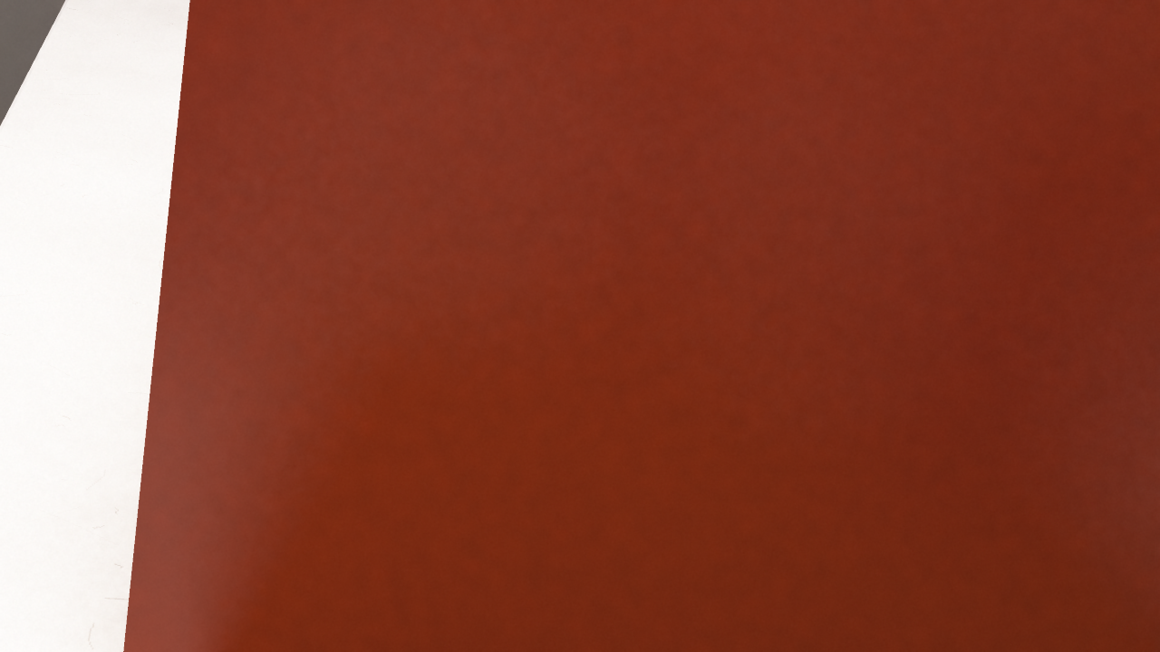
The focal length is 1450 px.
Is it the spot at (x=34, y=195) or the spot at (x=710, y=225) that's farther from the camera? The spot at (x=34, y=195).
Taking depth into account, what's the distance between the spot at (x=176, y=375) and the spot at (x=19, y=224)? 245 millimeters.
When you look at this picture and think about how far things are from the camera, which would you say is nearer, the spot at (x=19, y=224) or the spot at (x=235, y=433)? The spot at (x=235, y=433).
